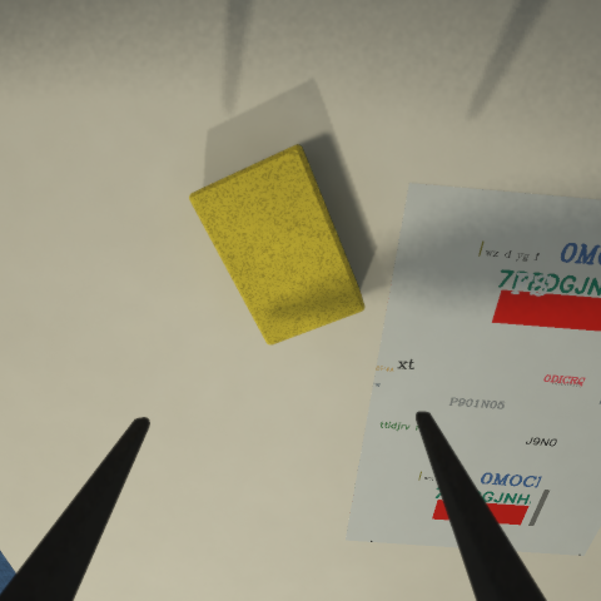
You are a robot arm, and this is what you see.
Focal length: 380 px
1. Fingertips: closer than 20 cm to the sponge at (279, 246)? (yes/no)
Yes.
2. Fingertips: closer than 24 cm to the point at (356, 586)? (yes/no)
No.
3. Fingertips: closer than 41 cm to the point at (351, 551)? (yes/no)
Yes.
